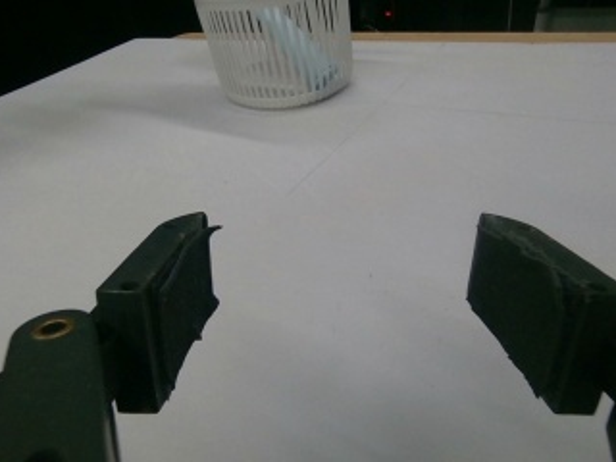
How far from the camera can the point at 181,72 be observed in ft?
1.61

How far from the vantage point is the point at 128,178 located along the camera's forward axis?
307 mm

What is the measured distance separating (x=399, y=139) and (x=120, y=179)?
0.662 ft

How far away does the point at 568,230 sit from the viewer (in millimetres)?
192

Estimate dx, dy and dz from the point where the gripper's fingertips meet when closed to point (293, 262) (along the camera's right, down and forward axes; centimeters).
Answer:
(-1.6, 0.9, 9.5)

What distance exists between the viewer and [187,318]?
0.280ft

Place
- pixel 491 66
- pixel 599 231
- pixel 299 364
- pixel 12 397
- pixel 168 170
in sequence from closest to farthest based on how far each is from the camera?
pixel 12 397 → pixel 299 364 → pixel 599 231 → pixel 168 170 → pixel 491 66

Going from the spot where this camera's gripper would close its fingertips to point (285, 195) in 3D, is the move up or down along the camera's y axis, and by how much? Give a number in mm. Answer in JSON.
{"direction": "up", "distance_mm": 28}

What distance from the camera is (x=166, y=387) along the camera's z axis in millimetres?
76

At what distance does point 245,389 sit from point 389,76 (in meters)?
0.31

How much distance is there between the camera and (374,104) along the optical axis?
33.3 centimetres

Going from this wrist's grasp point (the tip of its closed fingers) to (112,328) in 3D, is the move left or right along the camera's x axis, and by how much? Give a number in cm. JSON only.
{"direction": "left", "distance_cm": 4.2}

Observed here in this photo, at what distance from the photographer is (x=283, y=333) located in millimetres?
175

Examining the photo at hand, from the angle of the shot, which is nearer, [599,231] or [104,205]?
[599,231]

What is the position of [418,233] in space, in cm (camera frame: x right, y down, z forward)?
(5.5, 0.1, 20.8)

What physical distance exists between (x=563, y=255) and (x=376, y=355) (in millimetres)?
96

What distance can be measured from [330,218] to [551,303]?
0.16 m

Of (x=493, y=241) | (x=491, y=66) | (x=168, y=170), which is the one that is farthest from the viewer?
(x=491, y=66)

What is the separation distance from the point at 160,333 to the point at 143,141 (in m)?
0.32

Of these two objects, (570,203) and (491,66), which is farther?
(491,66)

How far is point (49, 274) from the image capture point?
9.18 inches

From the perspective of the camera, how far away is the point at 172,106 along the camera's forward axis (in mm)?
405

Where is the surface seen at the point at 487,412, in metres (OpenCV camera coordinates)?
(0.059, 0.060, 0.137)

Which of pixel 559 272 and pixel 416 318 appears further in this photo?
pixel 416 318

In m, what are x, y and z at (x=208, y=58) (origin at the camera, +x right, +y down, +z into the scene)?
(-0.122, -0.213, 0.514)

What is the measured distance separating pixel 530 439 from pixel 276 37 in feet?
0.95

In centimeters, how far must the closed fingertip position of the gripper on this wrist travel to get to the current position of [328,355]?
6.7
